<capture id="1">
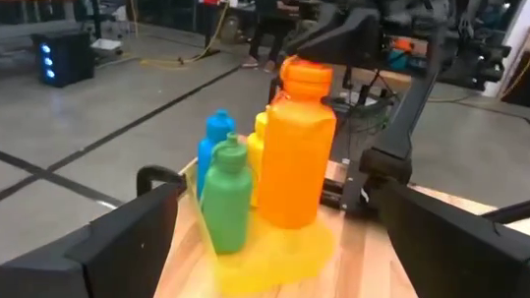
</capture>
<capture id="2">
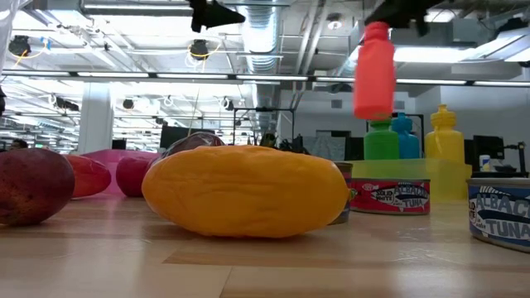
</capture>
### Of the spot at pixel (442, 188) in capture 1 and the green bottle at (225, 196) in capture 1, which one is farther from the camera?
the spot at pixel (442, 188) in capture 1

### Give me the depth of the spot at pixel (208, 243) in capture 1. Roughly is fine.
19 inches

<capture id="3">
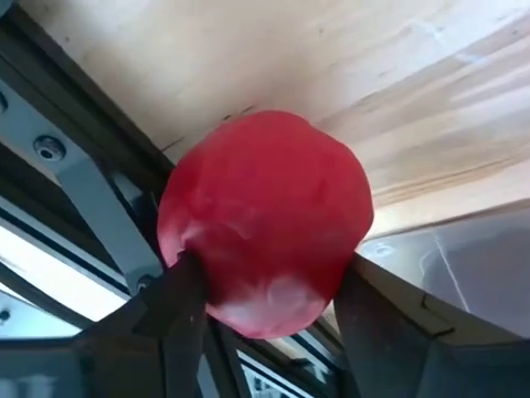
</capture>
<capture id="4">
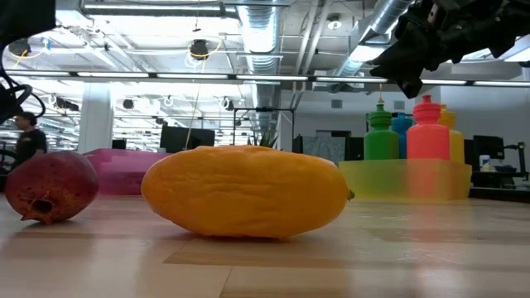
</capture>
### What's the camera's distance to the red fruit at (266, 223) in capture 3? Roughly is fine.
3 inches

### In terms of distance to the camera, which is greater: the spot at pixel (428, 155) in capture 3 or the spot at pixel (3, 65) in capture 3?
the spot at pixel (428, 155) in capture 3

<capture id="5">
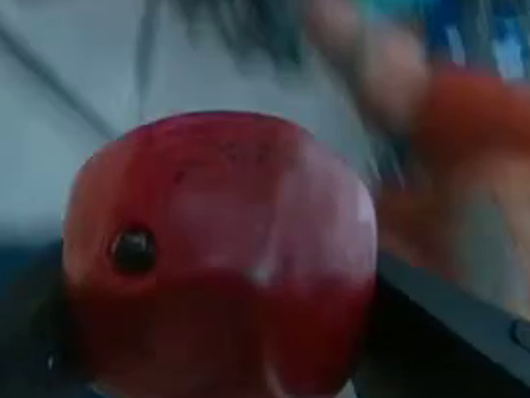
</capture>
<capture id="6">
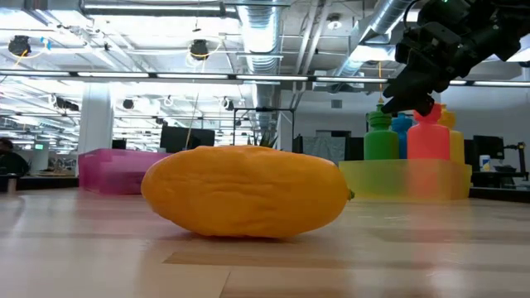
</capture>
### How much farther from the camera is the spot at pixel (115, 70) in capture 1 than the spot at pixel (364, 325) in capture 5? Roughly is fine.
146 inches

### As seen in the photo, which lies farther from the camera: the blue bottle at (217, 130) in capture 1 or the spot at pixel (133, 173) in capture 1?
the spot at pixel (133, 173) in capture 1

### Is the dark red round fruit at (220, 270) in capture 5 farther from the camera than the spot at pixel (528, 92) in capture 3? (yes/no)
no

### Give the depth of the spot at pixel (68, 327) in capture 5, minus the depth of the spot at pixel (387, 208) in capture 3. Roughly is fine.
-3 inches

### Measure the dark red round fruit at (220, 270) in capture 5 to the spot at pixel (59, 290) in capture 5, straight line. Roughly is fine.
1 inch

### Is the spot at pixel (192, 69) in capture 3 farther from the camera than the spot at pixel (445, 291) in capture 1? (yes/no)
yes

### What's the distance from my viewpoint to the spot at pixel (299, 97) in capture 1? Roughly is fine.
13 inches

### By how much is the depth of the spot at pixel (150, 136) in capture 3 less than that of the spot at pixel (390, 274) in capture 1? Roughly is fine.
16 inches

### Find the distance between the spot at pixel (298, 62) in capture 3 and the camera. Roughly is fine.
4 inches

